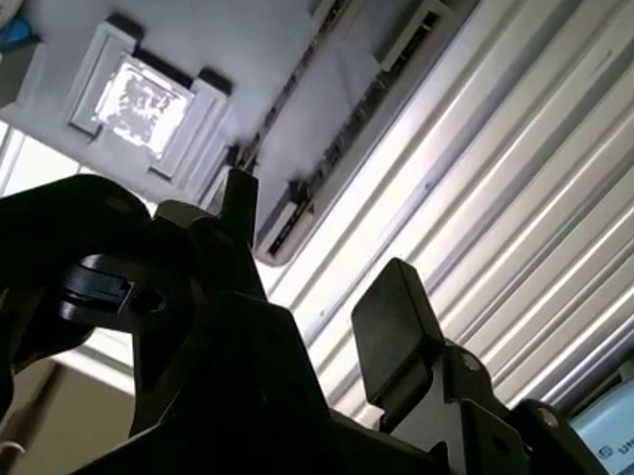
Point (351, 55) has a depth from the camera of 280 millimetres.
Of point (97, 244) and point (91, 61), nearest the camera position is point (97, 244).
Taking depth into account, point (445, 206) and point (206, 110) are 136 millimetres apart.
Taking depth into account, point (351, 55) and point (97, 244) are 210 millimetres apart.
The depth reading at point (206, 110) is 280 millimetres.
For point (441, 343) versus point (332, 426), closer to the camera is point (332, 426).
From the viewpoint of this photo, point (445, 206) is 322 millimetres away.
